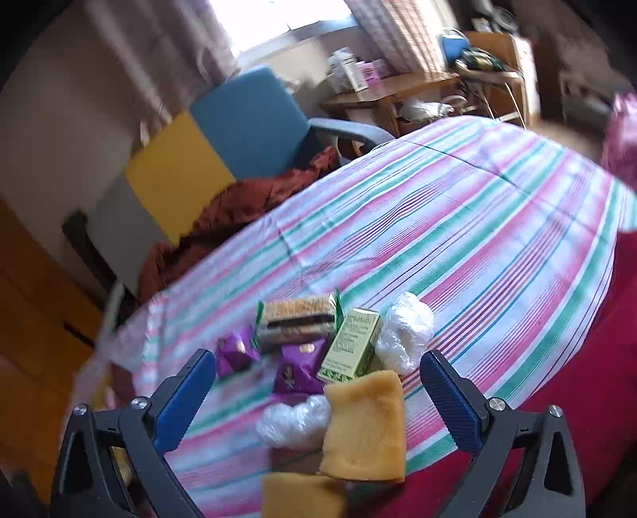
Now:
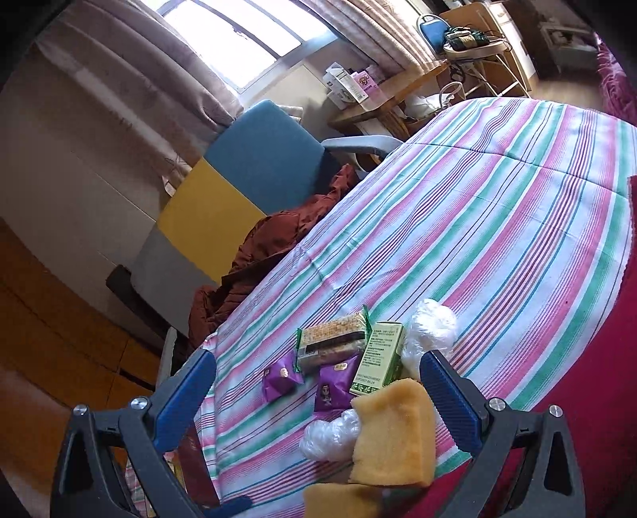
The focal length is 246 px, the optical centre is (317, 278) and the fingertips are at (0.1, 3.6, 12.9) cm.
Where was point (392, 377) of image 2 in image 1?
[363, 366]
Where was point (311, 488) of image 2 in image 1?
[271, 477]
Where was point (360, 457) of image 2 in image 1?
[331, 448]
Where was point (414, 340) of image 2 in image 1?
[392, 331]
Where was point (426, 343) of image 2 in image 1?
[405, 336]
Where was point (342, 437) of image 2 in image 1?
[308, 424]
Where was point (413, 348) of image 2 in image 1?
[390, 340]
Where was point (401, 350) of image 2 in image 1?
[376, 339]
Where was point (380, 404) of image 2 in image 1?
[355, 394]
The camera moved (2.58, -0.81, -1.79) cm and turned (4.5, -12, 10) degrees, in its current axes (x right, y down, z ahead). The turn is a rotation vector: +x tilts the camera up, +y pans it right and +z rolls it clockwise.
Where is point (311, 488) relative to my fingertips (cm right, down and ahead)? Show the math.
In image 1: (271, 477)
Lens distortion: significant, but it mostly cancels in the depth
Without the rotation = (271, 477) rotated by (-4.5, 12, -10) degrees = (361, 511)
Parallax in x = 361 − 311 = 50 px
Pixels from centre = 361 − 317 = 44 px
Depth = (focal length × move right − pixels from centre × move ahead) / parallax = (246 × 2.58 − 44 × (-1.79)) / 50 = (634.68 − (-78.76)) / 50 = 713.44 / 50 = 14.3 cm
Right of the camera ≈ -0.4 cm
Down from the camera ≈ 16.8 cm
From the fingertips = (right, down, depth) − fingertips = (-0.4, 16.8, 14.3) − (0.1, 3.6, 12.9) = (-0.5, 13.2, 1.4) cm
Between the fingers? no
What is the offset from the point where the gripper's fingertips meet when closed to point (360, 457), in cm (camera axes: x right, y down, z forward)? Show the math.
In image 1: (331, 448)
Lens distortion: significant, but it mostly cancels in the depth
Without the rotation = (331, 448) rotated by (-4.5, 12, -10) degrees = (422, 477)
Parallax in x = 422 − 360 = 62 px
Pixels from centre = 422 − 317 = 105 px
Depth = (focal length × move right − pixels from centre × move ahead) / parallax = (246 × 2.58 − 105 × (-1.79)) / 62 = (634.68 − (-187.95)) / 62 = 822.63 / 62 = 13.3 cm
Right of the camera ≈ 2.9 cm
Down from the camera ≈ 12.2 cm
From the fingertips = (right, down, depth) − fingertips = (2.9, 12.2, 13.3) − (0.1, 3.6, 12.9) = (2.8, 8.6, 0.4) cm
Between the fingers? no
